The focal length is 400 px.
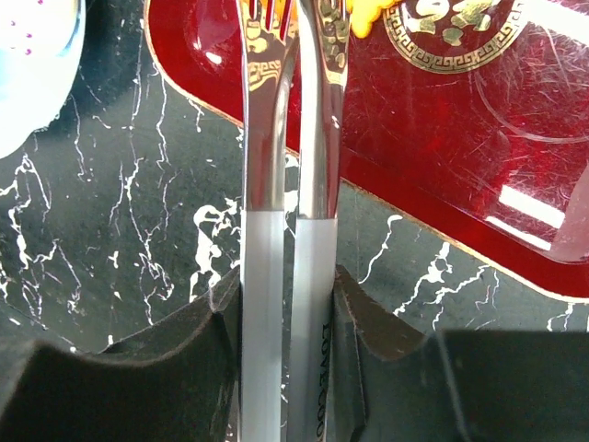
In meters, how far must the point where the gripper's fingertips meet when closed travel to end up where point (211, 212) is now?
0.108

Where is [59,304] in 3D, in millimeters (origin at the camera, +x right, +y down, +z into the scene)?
(-205, 73, 353)

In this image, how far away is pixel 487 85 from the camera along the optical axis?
0.157m

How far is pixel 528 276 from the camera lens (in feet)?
0.552

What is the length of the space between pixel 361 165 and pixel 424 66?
5.0 centimetres

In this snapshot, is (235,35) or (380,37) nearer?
(380,37)

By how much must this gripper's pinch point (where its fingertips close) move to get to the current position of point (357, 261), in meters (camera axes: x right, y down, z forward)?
(0.037, 0.003, 0.069)

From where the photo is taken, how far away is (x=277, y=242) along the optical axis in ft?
0.386

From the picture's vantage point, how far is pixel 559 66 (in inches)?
5.72

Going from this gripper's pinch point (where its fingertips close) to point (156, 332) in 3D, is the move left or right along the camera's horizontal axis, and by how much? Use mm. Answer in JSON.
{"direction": "left", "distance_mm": 26}

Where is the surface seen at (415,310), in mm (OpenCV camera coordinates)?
(67, 49, 217)

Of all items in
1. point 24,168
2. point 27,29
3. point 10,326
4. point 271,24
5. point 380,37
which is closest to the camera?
point 271,24

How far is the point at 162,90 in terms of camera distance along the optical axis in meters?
0.220

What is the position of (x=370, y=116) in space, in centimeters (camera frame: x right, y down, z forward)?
(3.5, -4.7, 18.0)

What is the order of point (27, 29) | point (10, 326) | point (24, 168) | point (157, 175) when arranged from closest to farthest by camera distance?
point (27, 29) → point (157, 175) → point (24, 168) → point (10, 326)

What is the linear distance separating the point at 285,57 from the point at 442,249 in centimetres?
12.8

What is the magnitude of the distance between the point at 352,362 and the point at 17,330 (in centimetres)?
45.6

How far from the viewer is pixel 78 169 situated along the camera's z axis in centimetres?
27.2

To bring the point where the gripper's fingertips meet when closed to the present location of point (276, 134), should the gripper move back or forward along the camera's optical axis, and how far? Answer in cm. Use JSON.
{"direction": "back", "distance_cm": 3.5}

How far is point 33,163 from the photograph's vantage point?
0.287 meters

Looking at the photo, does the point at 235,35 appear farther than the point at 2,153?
No

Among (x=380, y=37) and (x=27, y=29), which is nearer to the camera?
(x=380, y=37)

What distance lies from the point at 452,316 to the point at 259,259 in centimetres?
13.8

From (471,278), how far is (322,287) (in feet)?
0.370

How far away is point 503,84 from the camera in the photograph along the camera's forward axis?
0.155 metres

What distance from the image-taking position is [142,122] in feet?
0.770

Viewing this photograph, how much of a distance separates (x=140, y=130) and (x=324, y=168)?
162 millimetres
